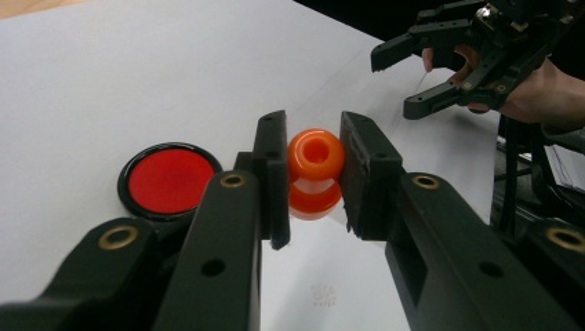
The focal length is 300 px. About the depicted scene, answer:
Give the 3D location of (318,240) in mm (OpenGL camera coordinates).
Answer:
(18, -53, -210)

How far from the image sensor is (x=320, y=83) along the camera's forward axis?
0.344 meters

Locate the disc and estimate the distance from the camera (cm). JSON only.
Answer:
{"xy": [169, 179], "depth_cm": 20.4}

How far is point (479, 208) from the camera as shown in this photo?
0.265m

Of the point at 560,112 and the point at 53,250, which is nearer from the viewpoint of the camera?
the point at 53,250

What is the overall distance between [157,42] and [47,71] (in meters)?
0.109

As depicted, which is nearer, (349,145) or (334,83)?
(349,145)

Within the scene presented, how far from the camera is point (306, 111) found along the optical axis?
305mm

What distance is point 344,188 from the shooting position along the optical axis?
4.06 inches

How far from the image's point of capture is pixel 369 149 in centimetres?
8.6

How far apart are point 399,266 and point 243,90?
0.859 feet

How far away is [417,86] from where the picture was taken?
38.9cm

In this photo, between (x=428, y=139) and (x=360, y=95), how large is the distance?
8.9 cm

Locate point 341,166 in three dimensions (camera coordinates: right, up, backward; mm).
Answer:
(17, 0, -104)

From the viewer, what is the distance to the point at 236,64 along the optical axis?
1.097 feet

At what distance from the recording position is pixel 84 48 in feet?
0.970

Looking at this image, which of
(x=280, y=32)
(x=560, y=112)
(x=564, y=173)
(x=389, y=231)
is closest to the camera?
(x=389, y=231)

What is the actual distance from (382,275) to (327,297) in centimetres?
4.4
